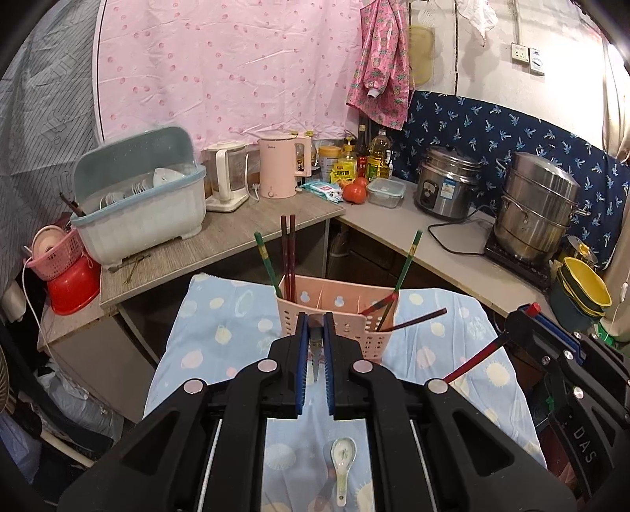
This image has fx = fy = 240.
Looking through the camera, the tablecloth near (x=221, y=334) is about 17 inches away.
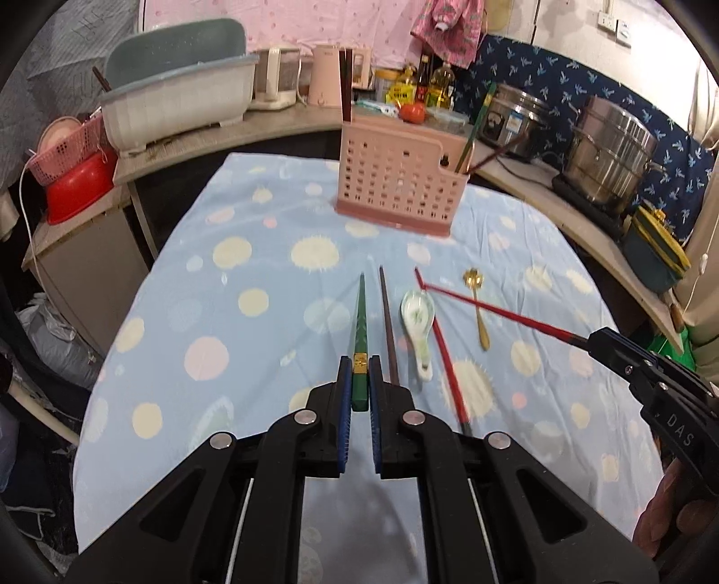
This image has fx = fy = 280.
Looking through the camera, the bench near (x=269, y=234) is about 14 inches away.
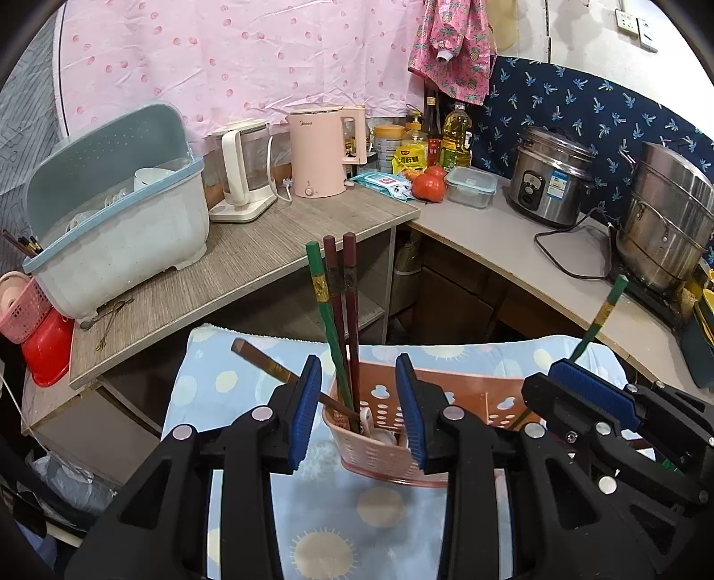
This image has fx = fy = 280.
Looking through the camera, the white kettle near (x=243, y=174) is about 21 inches away.
